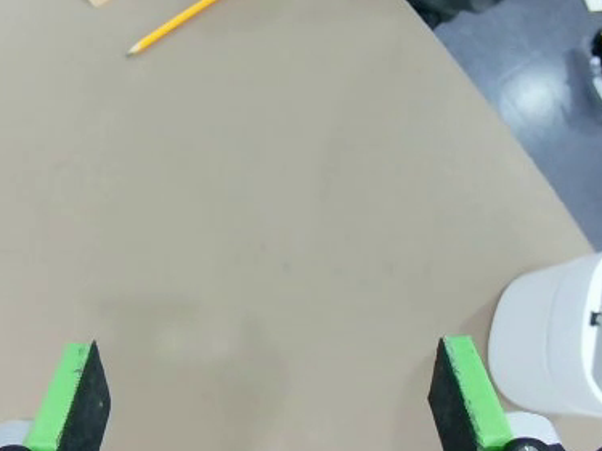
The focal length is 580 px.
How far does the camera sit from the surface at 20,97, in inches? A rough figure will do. It's roughly 18 inches from the lens.
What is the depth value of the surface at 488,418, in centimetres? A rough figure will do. That's 10 centimetres.
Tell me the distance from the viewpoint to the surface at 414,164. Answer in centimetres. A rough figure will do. Around 54 centimetres.
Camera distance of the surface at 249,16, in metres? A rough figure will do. About 0.53 metres.
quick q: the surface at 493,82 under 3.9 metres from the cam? yes
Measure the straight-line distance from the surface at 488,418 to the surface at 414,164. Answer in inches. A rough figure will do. Around 18 inches.
